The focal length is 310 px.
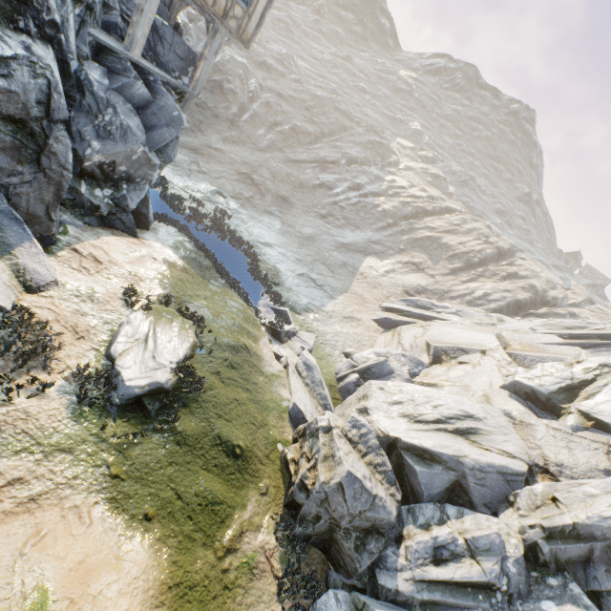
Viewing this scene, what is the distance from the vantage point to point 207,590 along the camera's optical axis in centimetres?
593

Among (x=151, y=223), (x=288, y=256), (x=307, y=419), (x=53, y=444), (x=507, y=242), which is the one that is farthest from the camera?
(x=507, y=242)

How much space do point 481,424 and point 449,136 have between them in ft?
266

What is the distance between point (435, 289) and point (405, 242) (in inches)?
280

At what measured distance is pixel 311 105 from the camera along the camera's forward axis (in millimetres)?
43719

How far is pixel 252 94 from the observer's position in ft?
120

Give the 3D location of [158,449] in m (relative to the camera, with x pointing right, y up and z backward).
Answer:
(-3.45, -3.38, -7.18)

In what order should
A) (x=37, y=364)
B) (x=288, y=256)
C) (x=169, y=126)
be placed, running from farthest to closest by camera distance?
1. (x=288, y=256)
2. (x=169, y=126)
3. (x=37, y=364)

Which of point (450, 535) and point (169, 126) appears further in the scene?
point (169, 126)

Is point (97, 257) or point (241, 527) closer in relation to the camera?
point (241, 527)

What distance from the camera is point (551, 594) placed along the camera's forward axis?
7246 millimetres

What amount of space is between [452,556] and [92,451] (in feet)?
29.4

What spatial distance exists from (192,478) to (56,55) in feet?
35.9

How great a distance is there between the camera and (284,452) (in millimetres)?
9812

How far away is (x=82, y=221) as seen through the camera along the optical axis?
35.5 ft

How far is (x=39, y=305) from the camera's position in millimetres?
7137

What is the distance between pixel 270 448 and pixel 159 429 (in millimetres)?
3681

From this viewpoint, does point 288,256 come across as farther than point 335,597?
Yes

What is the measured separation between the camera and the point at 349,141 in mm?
43156

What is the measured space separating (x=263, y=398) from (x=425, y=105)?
8869 centimetres

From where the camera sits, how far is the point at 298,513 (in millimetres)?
8398

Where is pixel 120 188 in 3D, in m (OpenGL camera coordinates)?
(-7.33, 4.64, -12.12)

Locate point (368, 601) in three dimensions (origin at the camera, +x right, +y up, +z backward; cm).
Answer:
(147, -697, -718)
